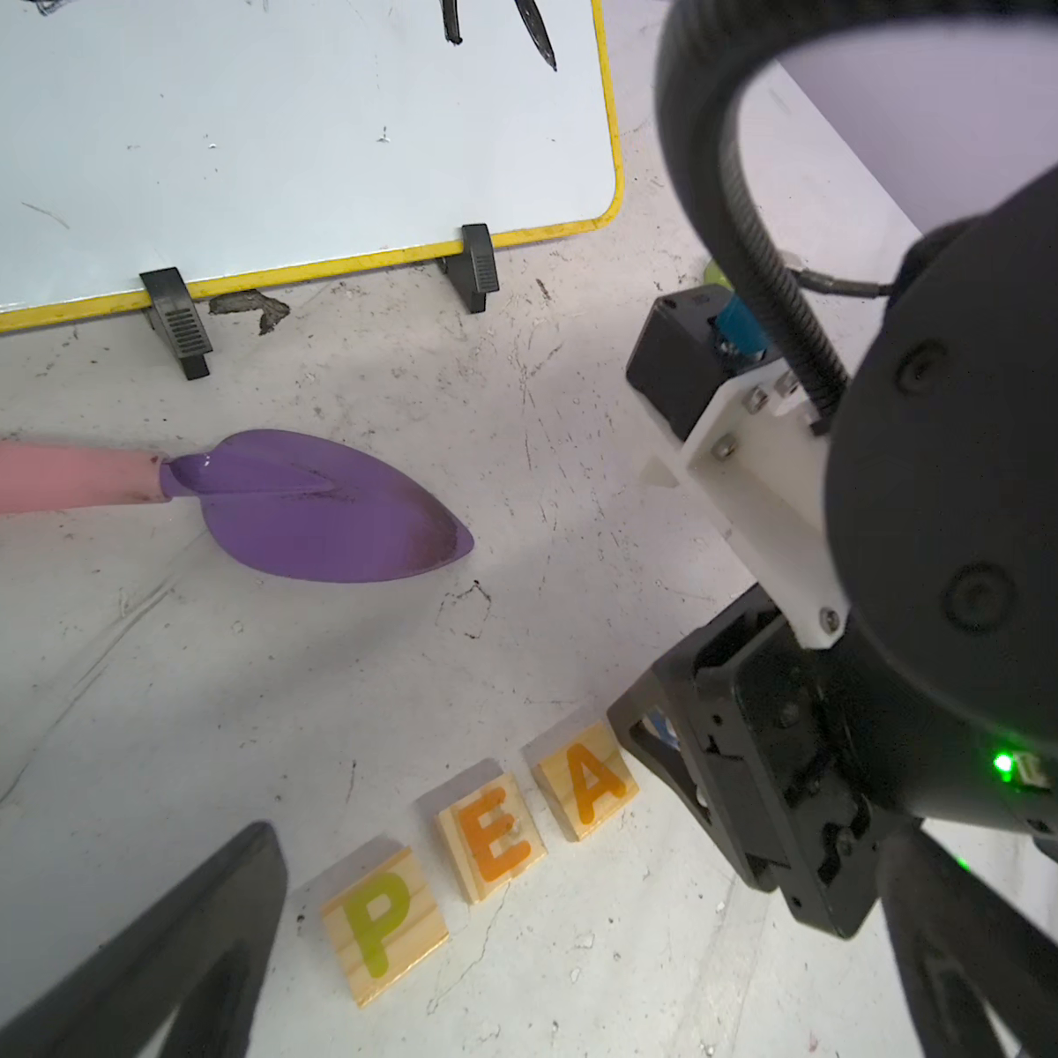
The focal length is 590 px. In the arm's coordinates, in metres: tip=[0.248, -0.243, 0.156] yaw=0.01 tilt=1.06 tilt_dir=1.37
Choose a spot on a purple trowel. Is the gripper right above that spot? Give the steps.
Purple trowel: pixel (313, 512)
Going straight down, the gripper lands at: (453, 889)
Error right in the picture ≈ -0.070 m
Error up in the picture ≈ 0.111 m
Picture right, in the arm's axes = (cos(yaw), sin(yaw)) = (cos(0.01), sin(0.01)) = (1.000, 0.010)
Picture up, in the arm's axes = (-sin(yaw), cos(yaw)) = (-0.010, 1.000)
Move = error right × picture right + error up × picture up = -0.070 × (1.000, 0.010) + 0.111 × (-0.010, 1.000) = (-0.071, 0.110) m
New position = tip + move = (0.248, -0.243) + (-0.071, 0.110) = (0.177, -0.133) m
Length of the move = √((-0.071)² + 0.110²) = 0.131 m
Lined up (within 0.02 m)? 0.131 ≥ 0.02, so no
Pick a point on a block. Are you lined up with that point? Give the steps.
Block: pixel (383, 920)
Going straight down, the gripper lands at: (453, 889)
Error right in the picture ≈ -0.023 m
Error up in the picture ≈ -0.009 m
Picture right, in the arm's axes = (cos(yaw), sin(yaw)) = (cos(0.01), sin(0.01)) = (1.000, 0.010)
Picture up, in the arm's axes = (-sin(yaw), cos(yaw)) = (-0.010, 1.000)
Move = error right × picture right + error up × picture up = -0.023 × (1.000, 0.010) + (-0.009) × (-0.010, 1.000) = (-0.023, -0.009) m
New position = tip + move = (0.248, -0.243) + (-0.023, -0.009) = (0.225, -0.252) m
Length of the move = √((-0.023)² + (-0.009)²) = 0.025 m
Lined up (within 0.02 m)? 0.025 ≥ 0.02, so no
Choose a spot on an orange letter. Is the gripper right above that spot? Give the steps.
Orange letter: pixel (583, 762)
Going straight down, the gripper lands at: (453, 889)
Error right in the picture ≈ 0.043 m
Error up in the picture ≈ 0.040 m
Picture right, in the arm's axes = (cos(yaw), sin(yaw)) = (cos(0.01), sin(0.01)) = (1.000, 0.010)
Picture up, in the arm's axes = (-sin(yaw), cos(yaw)) = (-0.010, 1.000)
Move = error right × picture right + error up × picture up = 0.043 × (1.000, 0.010) + 0.040 × (-0.010, 1.000) = (0.043, 0.040) m
New position = tip + move = (0.248, -0.243) + (0.043, 0.040) = (0.291, -0.203) m
Length of the move = √(0.043² + 0.040²) = 0.059 m
Lined up (within 0.02 m)? 0.059 ≥ 0.02, so no
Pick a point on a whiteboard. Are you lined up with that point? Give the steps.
Whiteboard: pixel (1, 156)
Going straight down, the gripper lands at: (453, 889)
Error right in the picture ≈ -0.190 m
Error up in the picture ≈ 0.203 m
Picture right, in the arm's axes = (cos(yaw), sin(yaw)) = (cos(0.01), sin(0.01)) = (1.000, 0.010)
Picture up, in the arm's axes = (-sin(yaw), cos(yaw)) = (-0.010, 1.000)
Move = error right × picture right + error up × picture up = -0.190 × (1.000, 0.010) + 0.203 × (-0.010, 1.000) = (-0.192, 0.201) m
New position = tip + move = (0.248, -0.243) + (-0.192, 0.201) = (0.056, -0.042) m
Length of the move = √((-0.192)² + 0.201²) = 0.278 m
Lined up (within 0.02 m)? 0.278 ≥ 0.02, so no
